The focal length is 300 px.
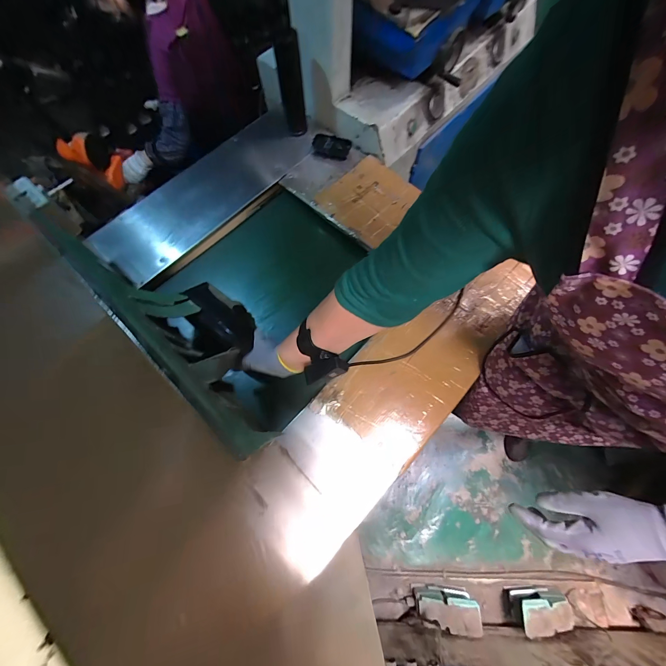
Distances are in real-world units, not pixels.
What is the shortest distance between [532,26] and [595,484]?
1.813 meters

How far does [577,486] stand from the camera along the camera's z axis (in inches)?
49.75

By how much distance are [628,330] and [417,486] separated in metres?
1.259

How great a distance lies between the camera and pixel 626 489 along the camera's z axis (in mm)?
1201

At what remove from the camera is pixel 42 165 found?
48.14 inches

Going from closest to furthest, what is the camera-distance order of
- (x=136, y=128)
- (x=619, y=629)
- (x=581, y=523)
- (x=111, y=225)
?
(x=581, y=523)
(x=111, y=225)
(x=619, y=629)
(x=136, y=128)

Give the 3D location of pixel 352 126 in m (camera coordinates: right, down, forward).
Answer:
(0.057, -0.614, 0.891)

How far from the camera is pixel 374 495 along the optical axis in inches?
23.06

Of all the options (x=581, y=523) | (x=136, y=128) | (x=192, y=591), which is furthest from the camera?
(x=136, y=128)

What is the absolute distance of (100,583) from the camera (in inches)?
15.21

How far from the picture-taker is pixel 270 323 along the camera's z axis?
762mm

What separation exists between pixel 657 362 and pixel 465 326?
0.483 meters

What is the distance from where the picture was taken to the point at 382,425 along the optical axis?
636mm

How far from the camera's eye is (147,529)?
45.0 cm

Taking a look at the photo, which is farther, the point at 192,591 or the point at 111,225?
the point at 111,225

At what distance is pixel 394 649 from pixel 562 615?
2.013 feet

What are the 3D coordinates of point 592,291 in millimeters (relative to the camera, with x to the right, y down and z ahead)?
(193, -31, 222)

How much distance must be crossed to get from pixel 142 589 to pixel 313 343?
40.3cm

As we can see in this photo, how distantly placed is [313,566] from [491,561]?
1.055m

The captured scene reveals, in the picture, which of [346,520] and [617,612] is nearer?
[346,520]

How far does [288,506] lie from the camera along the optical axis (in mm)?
571

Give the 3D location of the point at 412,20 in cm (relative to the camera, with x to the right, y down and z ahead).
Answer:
(18.4, -72.8, 69.8)
